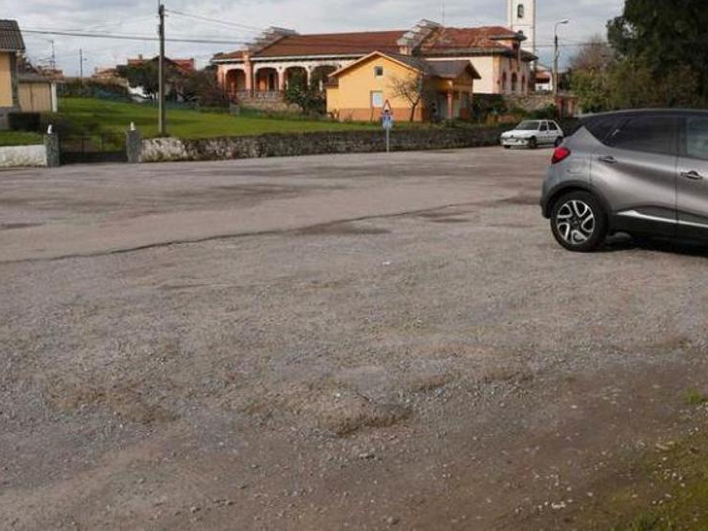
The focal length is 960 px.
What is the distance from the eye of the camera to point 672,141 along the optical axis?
9.57 m

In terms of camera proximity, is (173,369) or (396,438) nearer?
(396,438)

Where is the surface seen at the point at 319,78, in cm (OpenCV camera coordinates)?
(-281, -1539, 7957)

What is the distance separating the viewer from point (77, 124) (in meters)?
50.6

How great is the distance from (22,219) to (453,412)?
12.3 meters

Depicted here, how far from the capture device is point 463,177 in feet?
81.2

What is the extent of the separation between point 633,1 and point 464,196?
3326 cm

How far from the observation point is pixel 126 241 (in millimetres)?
12534

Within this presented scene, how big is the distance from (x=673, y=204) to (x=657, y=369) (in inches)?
159

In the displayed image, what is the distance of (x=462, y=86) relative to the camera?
233ft

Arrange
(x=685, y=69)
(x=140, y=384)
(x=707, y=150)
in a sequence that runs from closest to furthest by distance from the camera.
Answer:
(x=140, y=384), (x=707, y=150), (x=685, y=69)

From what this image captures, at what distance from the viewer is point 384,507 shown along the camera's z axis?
4018 mm

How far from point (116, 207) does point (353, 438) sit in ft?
44.4

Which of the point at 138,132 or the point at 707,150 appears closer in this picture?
the point at 707,150

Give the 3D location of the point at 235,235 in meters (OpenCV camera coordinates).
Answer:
(-1.54, -0.39, 12.87)

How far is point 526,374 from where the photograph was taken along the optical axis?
5.80 m

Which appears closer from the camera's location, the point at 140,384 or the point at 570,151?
the point at 140,384

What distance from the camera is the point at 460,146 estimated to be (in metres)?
51.7

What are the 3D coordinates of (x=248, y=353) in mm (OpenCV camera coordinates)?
(-692, 580, 6451)

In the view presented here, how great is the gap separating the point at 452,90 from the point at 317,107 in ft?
33.8

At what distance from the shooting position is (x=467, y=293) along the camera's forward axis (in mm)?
8280

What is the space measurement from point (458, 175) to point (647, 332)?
19.1 metres

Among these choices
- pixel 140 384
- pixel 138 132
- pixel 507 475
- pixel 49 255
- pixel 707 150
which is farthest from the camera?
pixel 138 132
